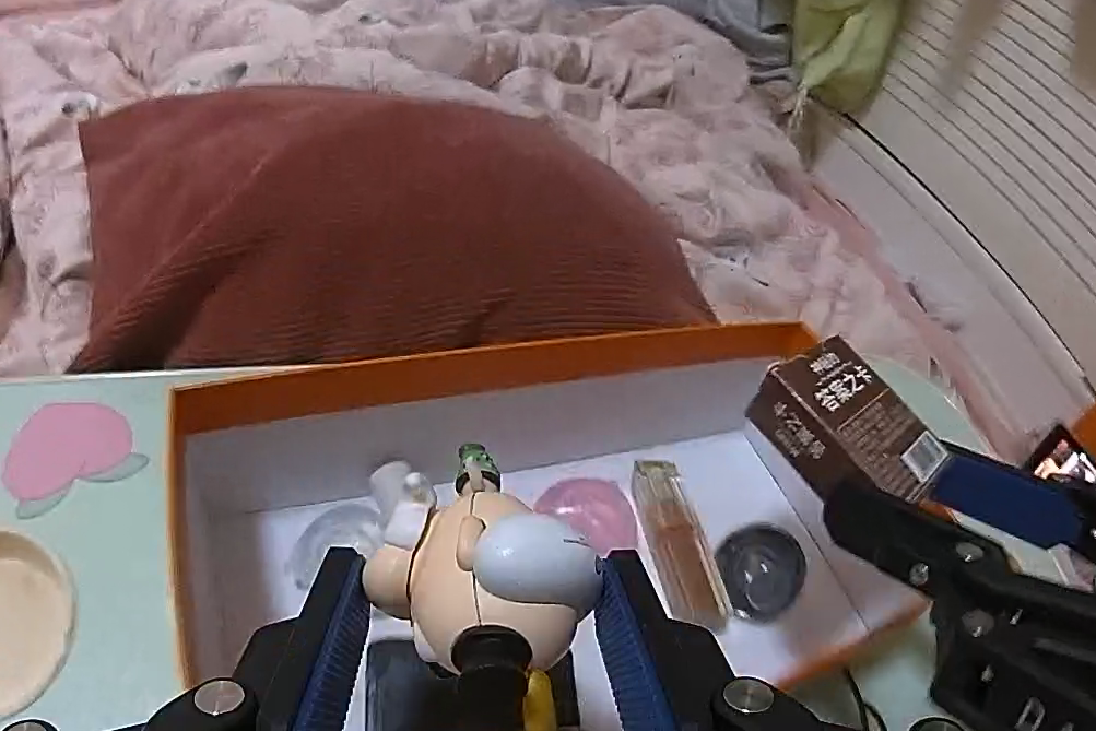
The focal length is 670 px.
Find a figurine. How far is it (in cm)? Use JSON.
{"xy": [481, 573], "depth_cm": 10.9}
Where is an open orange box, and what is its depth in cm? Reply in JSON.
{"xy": [481, 365], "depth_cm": 21.5}
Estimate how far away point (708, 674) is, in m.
0.080
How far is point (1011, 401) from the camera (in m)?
0.612
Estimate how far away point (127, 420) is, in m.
0.251
